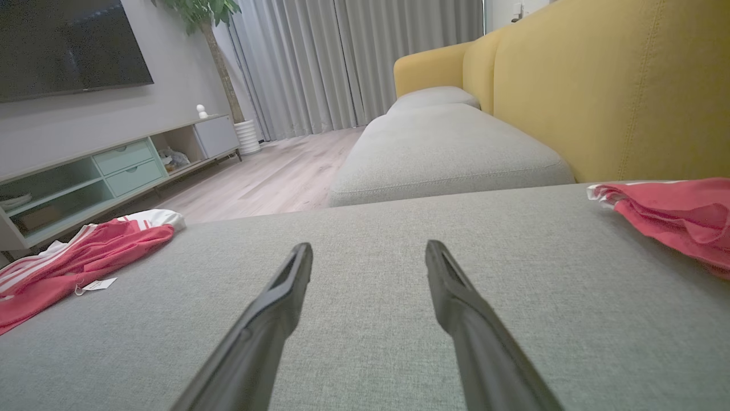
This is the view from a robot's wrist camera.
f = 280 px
Operator: From the camera, how far is the red garment seen at (x=68, y=262)? (in cm) Number only.
Robot: 38.5
Operator: Camera-to-spot at pixel (x=634, y=30) range? (in cm) Number only.
Robot: 42.5
Operator: Depth check: is the spot at pixel (x=228, y=173) in front of the spot at pixel (x=542, y=204) from the camera's point of view?
Robot: No
Operator: What's the distance from my viewpoint to the spot at pixel (x=560, y=221)? (in cm) Number only.
Robot: 30.8
